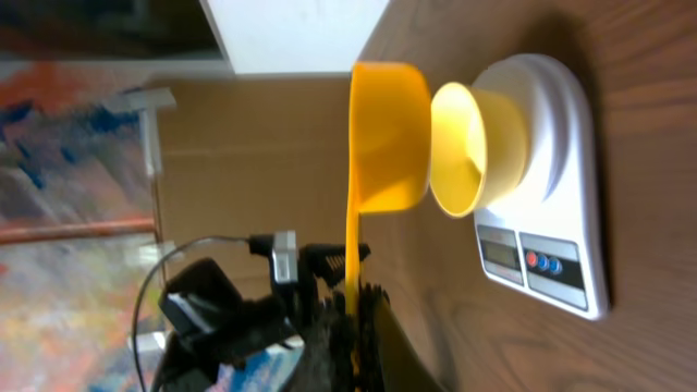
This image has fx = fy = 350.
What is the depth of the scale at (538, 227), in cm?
30.5
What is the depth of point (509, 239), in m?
0.347
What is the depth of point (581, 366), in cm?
29.7
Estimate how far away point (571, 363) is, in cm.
30.8
